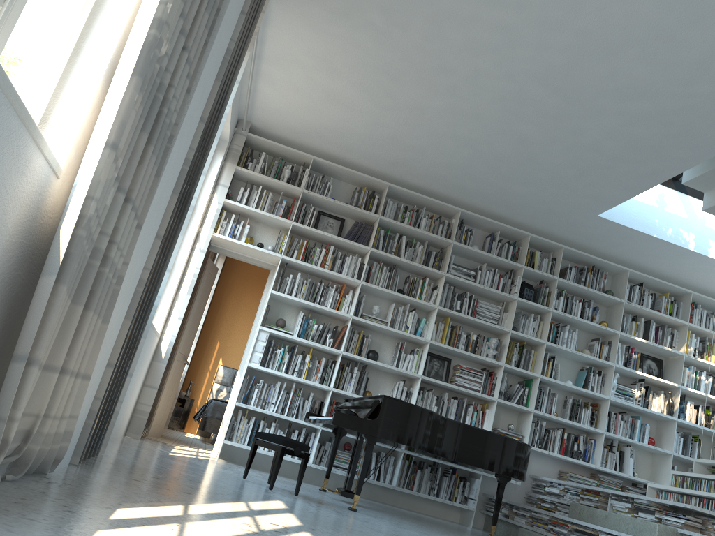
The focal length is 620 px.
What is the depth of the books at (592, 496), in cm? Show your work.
Edges: (579, 495), (608, 499)
Actual size ≈ 26.1 cm
Apparent size = √((608 − 579)² + (499 − 495)²) = 29 px
Depth = focal length × actual size ÷ apparent size = 620 × 26.1 ÷ 29 = 558.0 cm
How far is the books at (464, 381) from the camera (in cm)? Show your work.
Edges: (450, 379), (482, 382)
Actual size ≈ 33.4 cm
Apparent size = √((482 − 450)² + (382 − 379)²) = 32 px
Depth = focal length × actual size ÷ apparent size = 620 × 33.4 ÷ 32 = 647.1 cm
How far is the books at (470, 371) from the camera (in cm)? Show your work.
Edges: (453, 367), (483, 372)
Actual size ≈ 32.8 cm
Apparent size = √((483 − 453)² + (372 − 367)²) = 30 px
Depth = focal length × actual size ÷ apparent size = 620 × 32.8 ÷ 30 = 677.9 cm
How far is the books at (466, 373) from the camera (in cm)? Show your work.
Edges: (453, 368), (483, 375)
Actual size ≈ 32.5 cm
Apparent size = √((483 − 453)² + (375 − 368)²) = 31 px
Depth = focal length × actual size ÷ apparent size = 620 × 32.5 ÷ 31 = 650.0 cm
